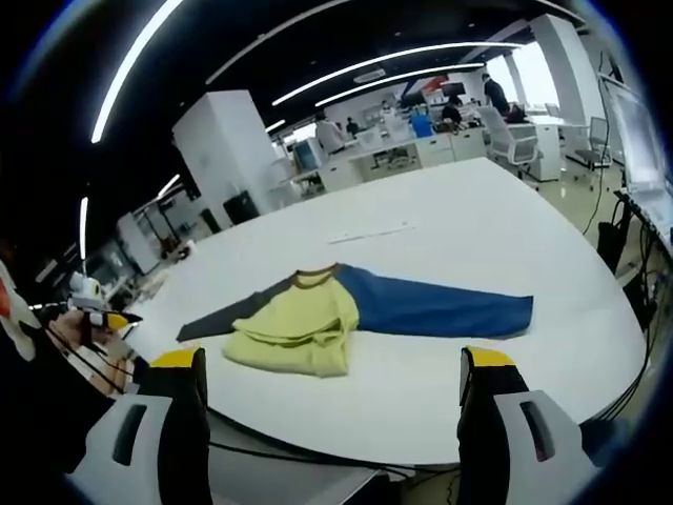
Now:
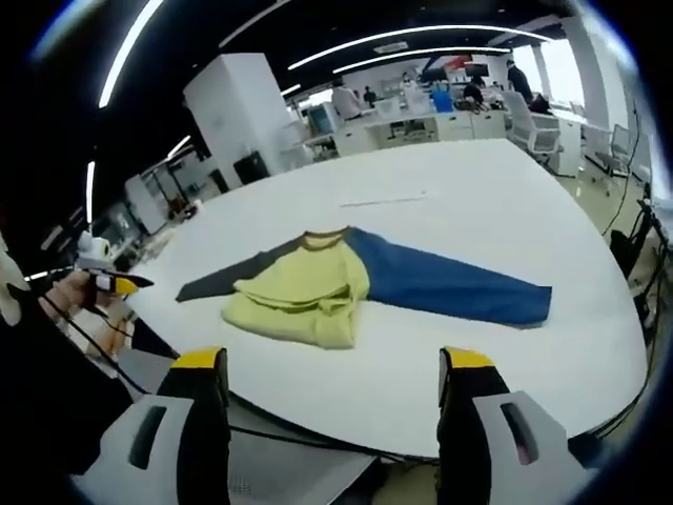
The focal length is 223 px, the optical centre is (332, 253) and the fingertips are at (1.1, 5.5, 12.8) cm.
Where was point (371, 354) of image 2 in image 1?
[365, 378]
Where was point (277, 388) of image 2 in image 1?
[278, 416]
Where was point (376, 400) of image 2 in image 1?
[372, 419]
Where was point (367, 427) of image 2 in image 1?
[365, 445]
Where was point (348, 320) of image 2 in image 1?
[341, 350]
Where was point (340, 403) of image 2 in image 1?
[338, 424]
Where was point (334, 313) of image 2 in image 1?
[327, 345]
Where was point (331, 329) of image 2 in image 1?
[326, 360]
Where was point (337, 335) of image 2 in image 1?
[331, 364]
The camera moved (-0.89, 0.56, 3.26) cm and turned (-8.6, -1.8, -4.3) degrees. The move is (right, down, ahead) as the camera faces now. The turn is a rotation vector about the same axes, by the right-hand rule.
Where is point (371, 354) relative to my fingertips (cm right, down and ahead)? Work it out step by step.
In image 1: (365, 378)
Lens distortion: too large to triangulate
Estimated depth ≈ 28.3 cm
Right of the camera ≈ 5.5 cm
Down from the camera ≈ 13.9 cm
Offset = (right, down, depth) - fingertips = (5.5, 13.9, 28.3) - (1.1, 5.5, 12.8) = (4.4, 8.4, 15.5) cm
Between the fingers? no
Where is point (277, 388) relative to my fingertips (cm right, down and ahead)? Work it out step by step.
In image 1: (278, 416)
Lens distortion: too large to triangulate
Estimated depth ≈ 28.0 cm
Right of the camera ≈ -8.1 cm
Down from the camera ≈ 20.1 cm
Offset = (right, down, depth) - fingertips = (-8.1, 20.1, 28.0) - (1.1, 5.5, 12.8) = (-9.2, 14.6, 15.2) cm
Between the fingers? no
